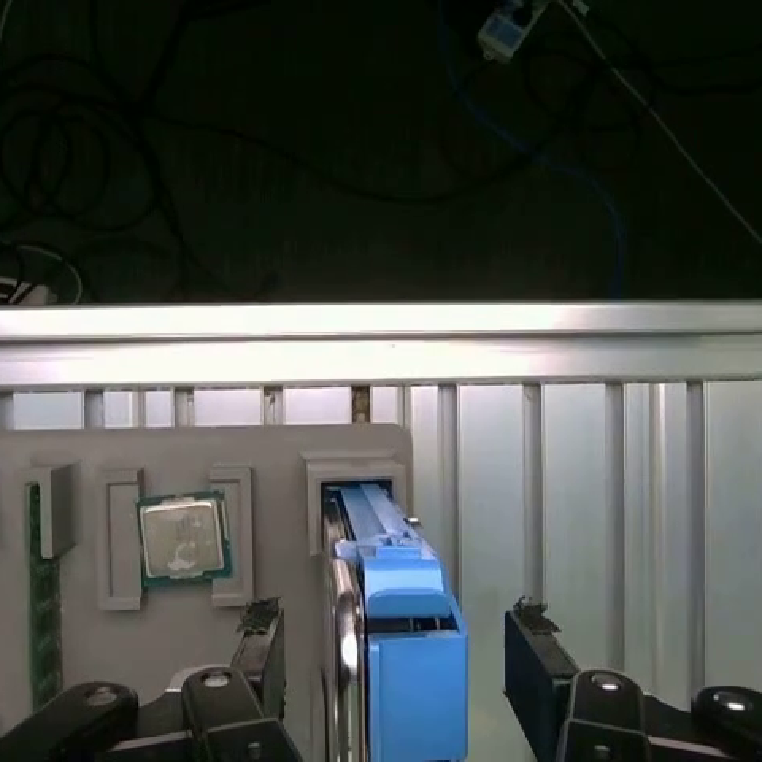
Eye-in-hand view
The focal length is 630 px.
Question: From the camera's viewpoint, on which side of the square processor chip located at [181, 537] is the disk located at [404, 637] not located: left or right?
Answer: Left.

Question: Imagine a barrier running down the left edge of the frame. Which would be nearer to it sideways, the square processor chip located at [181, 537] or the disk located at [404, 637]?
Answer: The square processor chip.

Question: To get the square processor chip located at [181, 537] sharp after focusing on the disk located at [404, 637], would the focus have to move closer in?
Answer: No.

